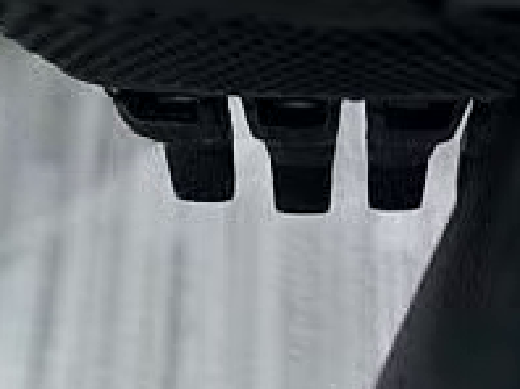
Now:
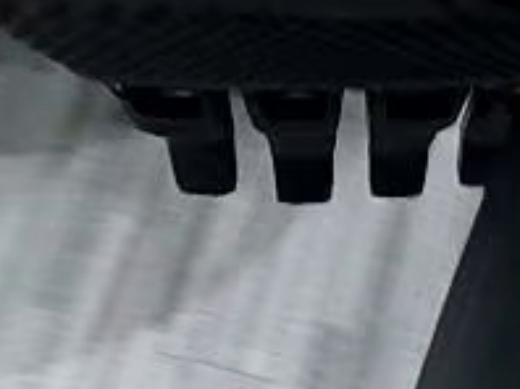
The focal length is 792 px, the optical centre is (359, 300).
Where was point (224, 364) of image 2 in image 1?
hidden
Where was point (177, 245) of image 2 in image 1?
hidden
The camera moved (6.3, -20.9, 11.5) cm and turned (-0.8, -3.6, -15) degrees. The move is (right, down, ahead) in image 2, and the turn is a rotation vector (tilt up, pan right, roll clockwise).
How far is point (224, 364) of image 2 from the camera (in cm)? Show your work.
Match in image 1: hidden, so can't triangulate
Estimated depth ~ 64.2 cm
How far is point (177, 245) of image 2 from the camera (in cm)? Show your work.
Match in image 1: hidden, so can't triangulate
Estimated depth ~ 68.6 cm
